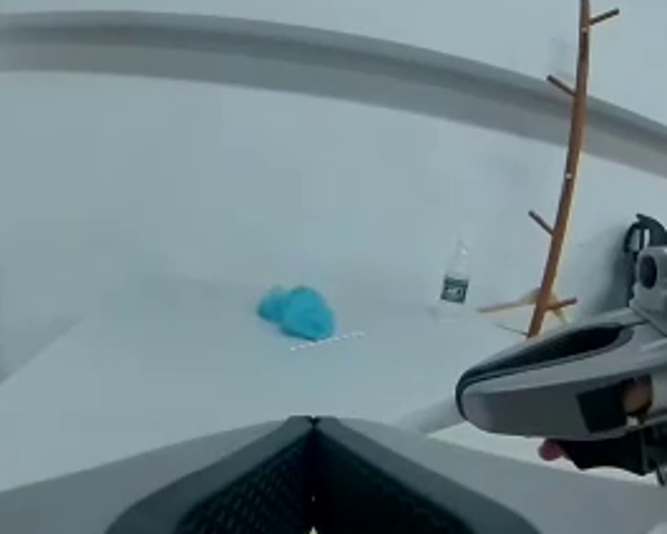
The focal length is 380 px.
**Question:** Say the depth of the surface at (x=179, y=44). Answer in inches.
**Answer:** 38.5in or so.

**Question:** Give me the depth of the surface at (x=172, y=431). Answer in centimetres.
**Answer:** Roughly 43.4cm from the viewpoint.

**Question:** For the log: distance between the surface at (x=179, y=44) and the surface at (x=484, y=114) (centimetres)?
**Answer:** Best guess: 98.0cm.

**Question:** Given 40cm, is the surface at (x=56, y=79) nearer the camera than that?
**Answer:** Nope

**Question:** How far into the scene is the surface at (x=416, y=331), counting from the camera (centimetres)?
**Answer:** Depth: 91.6cm.

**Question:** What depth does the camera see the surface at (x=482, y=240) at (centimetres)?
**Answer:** 123.4cm, roughly.

